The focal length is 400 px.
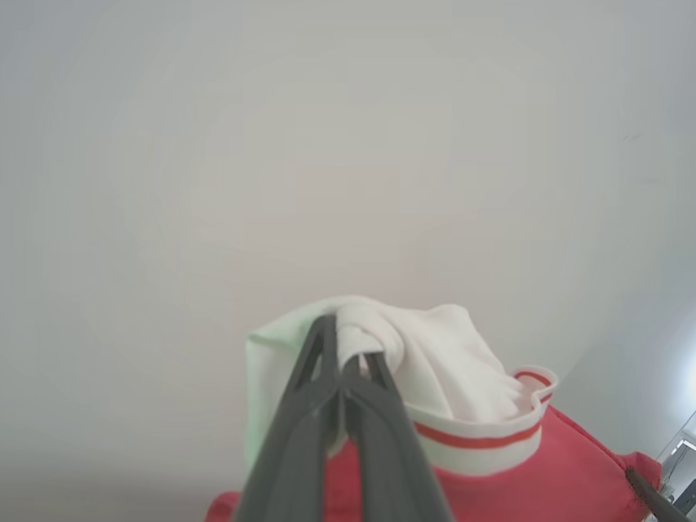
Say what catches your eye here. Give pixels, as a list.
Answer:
- red-striped trim band (478, 442)

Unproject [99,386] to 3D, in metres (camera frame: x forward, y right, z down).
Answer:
(0.305, -0.195, 0.099)

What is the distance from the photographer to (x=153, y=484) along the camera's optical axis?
353mm

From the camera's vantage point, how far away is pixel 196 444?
35.5cm

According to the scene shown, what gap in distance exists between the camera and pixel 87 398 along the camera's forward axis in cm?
30.4

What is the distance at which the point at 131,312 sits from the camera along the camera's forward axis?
0.315 m

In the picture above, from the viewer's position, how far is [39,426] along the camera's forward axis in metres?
0.297

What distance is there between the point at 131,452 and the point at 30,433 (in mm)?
78

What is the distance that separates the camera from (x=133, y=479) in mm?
343

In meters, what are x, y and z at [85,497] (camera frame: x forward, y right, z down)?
(0.331, -0.232, 0.209)

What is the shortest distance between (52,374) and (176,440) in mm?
116

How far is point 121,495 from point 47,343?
164mm

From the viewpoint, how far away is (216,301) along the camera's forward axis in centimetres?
34.1

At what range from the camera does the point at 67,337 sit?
0.963ft
